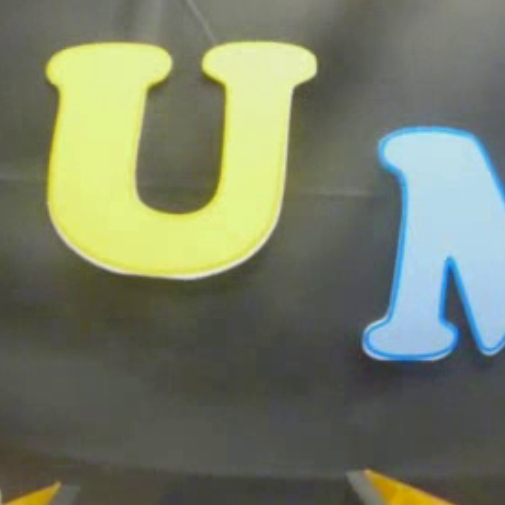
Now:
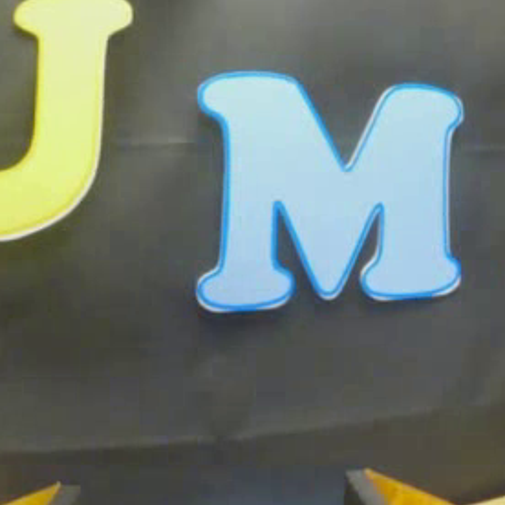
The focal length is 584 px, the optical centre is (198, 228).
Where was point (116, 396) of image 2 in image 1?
[274, 430]
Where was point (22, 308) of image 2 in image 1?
[197, 341]
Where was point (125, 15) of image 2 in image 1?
[310, 67]
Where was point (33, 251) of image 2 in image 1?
[213, 291]
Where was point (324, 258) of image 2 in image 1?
[490, 315]
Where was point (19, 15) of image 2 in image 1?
[207, 62]
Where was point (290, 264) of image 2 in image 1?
[456, 319]
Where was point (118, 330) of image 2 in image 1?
[285, 369]
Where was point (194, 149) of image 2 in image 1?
[373, 202]
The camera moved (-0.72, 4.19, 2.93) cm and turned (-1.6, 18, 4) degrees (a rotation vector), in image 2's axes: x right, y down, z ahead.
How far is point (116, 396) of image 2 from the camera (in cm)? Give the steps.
Match in image 1: (274, 430)
Lens distortion: too large to triangulate
Depth ≈ 66.6 cm
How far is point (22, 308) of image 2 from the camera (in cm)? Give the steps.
Match in image 1: (197, 341)
Lens distortion: too large to triangulate
Depth ≈ 64.1 cm
